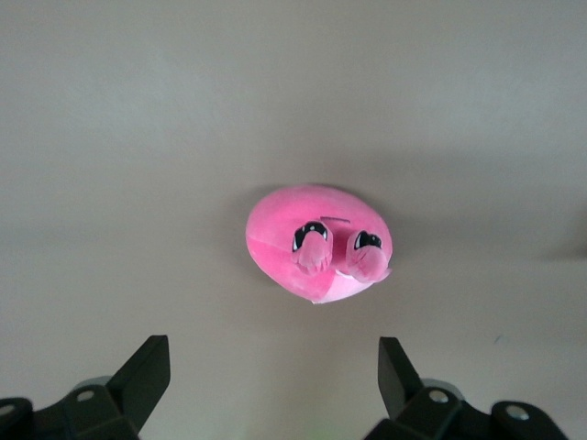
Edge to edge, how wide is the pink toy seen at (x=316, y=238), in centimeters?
roughly 15.9 centimeters
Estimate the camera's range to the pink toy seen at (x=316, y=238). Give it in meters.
0.355 meters or so.
